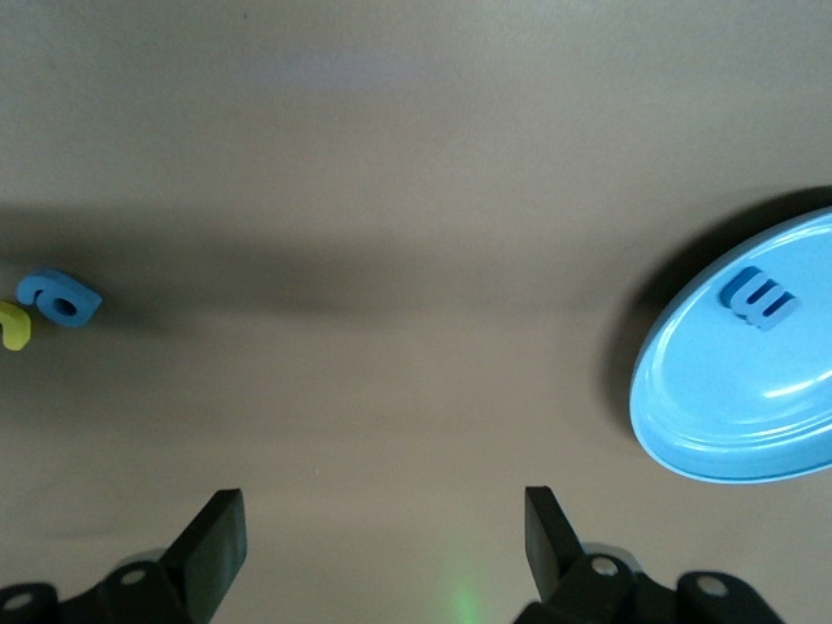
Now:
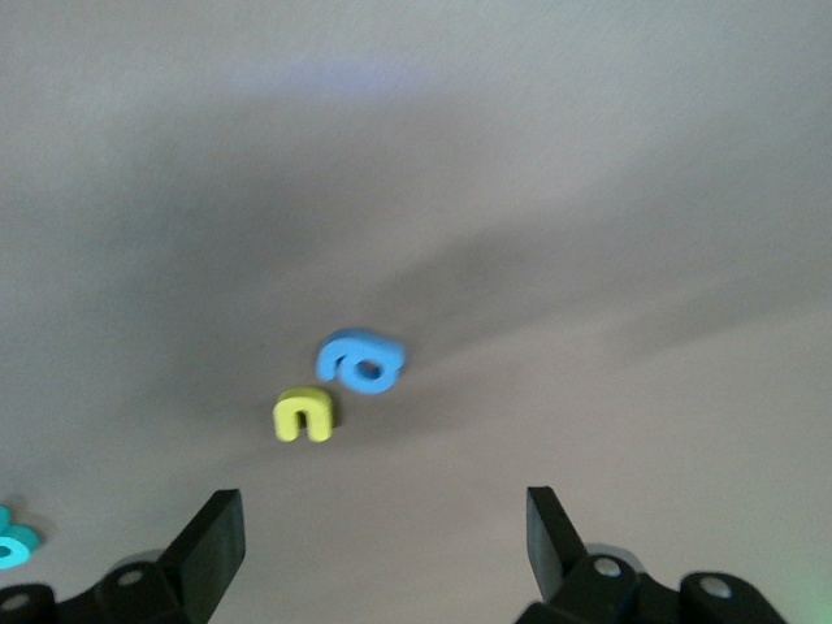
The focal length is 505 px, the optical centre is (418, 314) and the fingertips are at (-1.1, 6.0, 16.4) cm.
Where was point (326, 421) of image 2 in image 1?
[20, 336]
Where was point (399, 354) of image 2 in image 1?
[93, 302]
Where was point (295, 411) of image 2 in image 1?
out of view
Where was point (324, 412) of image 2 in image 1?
[18, 328]
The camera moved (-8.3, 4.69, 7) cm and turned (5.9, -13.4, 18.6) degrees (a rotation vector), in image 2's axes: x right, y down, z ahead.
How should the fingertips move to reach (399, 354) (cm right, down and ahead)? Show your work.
Match in image 1: (93, 302)
Lens distortion: small
Corrected for the turn = (93, 302) rotated by (-5.9, 13.4, -18.6) degrees = (255, 428)
Shift in x = 255 - 399 = -144 px
Pixels from centre = 255 - 418 = -163 px
Depth = (focal length · move right - pixels from centre · move ahead) / shift = (505 · (-8.3) - (-163) · 7) / (-144) = (-4191.5 - (-1141)) / (-144) = -3050.5 / (-144) = 21.2 cm
Right of the camera = (x - centre x) · depth / focal length = (399 - 418) · 21.2 / 505 = -0.8 cm
Down from the camera = (y - centre y) · depth / focal length = (354 - 314) · 21.2 / 505 = 1.7 cm
Offset = (right, down, depth) - fingertips = (-0.8, 1.7, 21.2) - (-1.1, 6.0, 16.4) = (0.3, -4.3, 4.8) cm
Between the fingers? no
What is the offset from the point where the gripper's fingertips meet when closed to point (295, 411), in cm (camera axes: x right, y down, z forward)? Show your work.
Match in image 1: out of view, so can't triangulate
Depth by eye ≈ 21.8 cm
Right of the camera = (x - centre x) · depth / focal length = (295 - 418) · 21.8 / 505 = -5.3 cm
Down from the camera = (y - centre y) · depth / focal length = (411 - 314) · 21.8 / 505 = 4.2 cm
Offset = (right, down, depth) - fingertips = (-5.3, 4.2, 21.8) - (-1.1, 6.0, 16.4) = (-4.2, -1.8, 5.4) cm
Between the fingers? no
